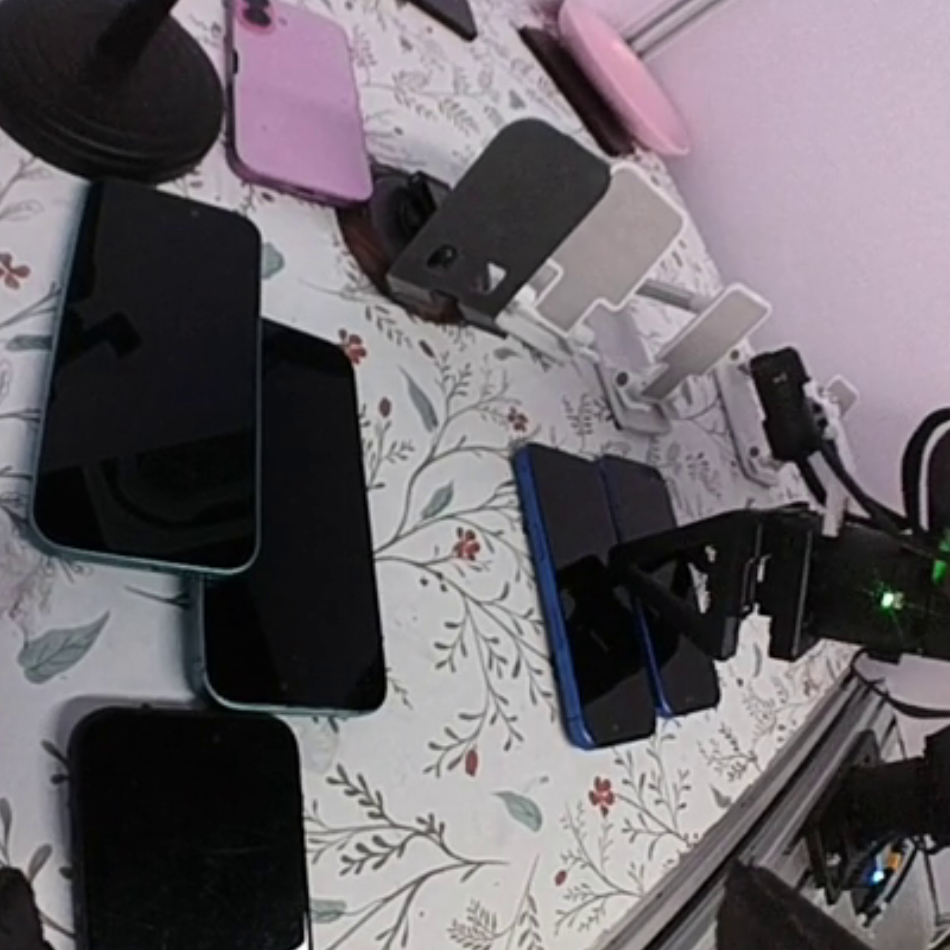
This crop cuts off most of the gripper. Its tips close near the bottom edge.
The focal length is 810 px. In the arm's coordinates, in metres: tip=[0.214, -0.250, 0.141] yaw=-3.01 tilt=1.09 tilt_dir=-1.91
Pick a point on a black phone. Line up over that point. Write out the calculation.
Black phone: at (191, 898)
Where the gripper would land: (43, 884)
Error right in the picture ≈ 0.039 m
Error up in the picture ≈ 0.000 m
Picture right, in the arm's axes = (cos(yaw), sin(yaw)) = (cos(-3.01), sin(-3.01)) = (-0.991, -0.131)
Picture up, in the arm's axes = (-sin(yaw), cos(yaw)) = (0.131, -0.991)
Move = error right · picture right + error up · picture up = 0.039 · (-0.991, -0.131) + 0.000 · (0.131, -0.991) = (-0.039, -0.005) m
Goal = tip + move = (0.214, -0.250) + (-0.039, -0.005) = (0.175, -0.255) m
Length of the move = √((-0.039)² + (-0.005)²) = 0.039 m
Lined up to begin with (within 0.02 m)? 0.039 ≥ 0.02, so no
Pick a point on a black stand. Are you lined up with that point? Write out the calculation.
Black stand: at (86, 72)
Where the gripper would land: (43, 884)
Error right in the picture ≈ -0.049 m (measured parallel to the ground, though from here the point appears right of the landing spot)
Error up in the picture ≈ 0.274 m
Picture right, in the arm's axes = (cos(yaw), sin(yaw)) = (cos(-3.01), sin(-3.01)) = (-0.991, -0.131)
Picture up, in the arm's axes = (-sin(yaw), cos(yaw)) = (0.131, -0.991)
Move = error right · picture right + error up · picture up = -0.049 · (-0.991, -0.131) + 0.274 · (0.131, -0.991) = (0.084, -0.265) m
Goal = tip + move = (0.214, -0.250) + (0.084, -0.265) = (0.298, -0.515) m
Length of the move = √(0.084² + (-0.265)²) = 0.278 m
Lined up (within 0.02 m)? 0.278 ≥ 0.02, so no
